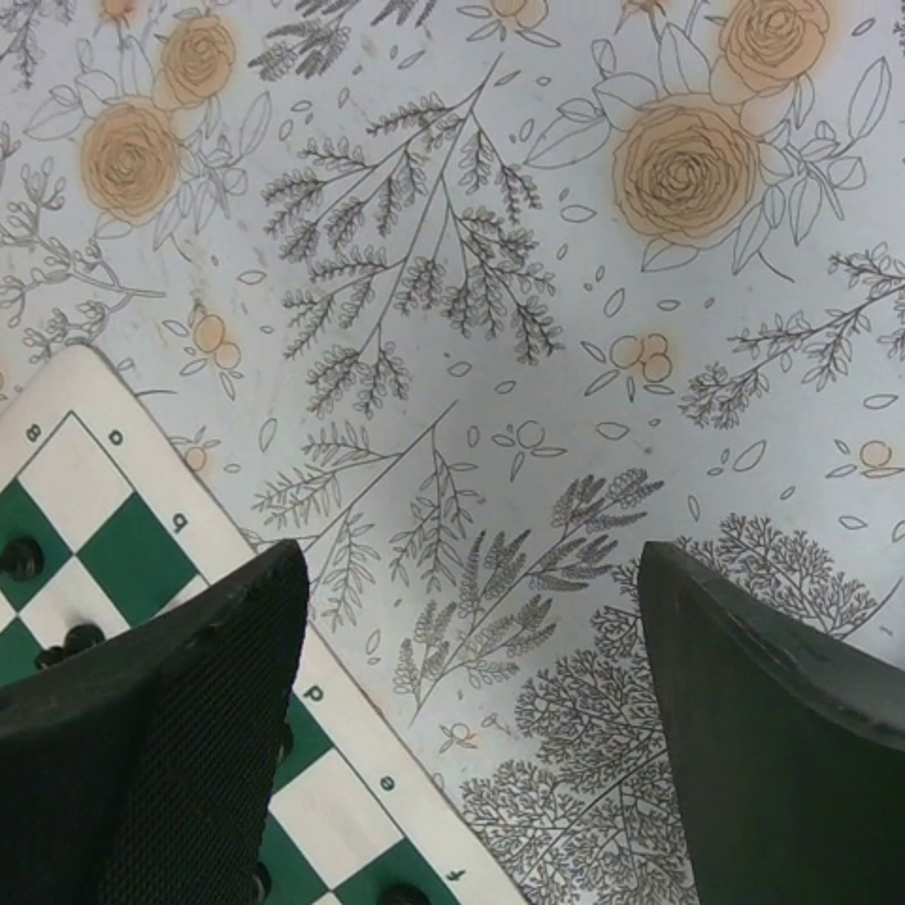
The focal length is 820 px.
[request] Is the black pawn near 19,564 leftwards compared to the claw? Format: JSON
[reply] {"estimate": true}
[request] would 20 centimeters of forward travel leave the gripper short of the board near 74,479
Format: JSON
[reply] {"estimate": false}
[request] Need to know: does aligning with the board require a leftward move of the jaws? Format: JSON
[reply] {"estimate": true}
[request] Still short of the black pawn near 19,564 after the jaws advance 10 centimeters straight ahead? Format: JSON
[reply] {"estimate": false}
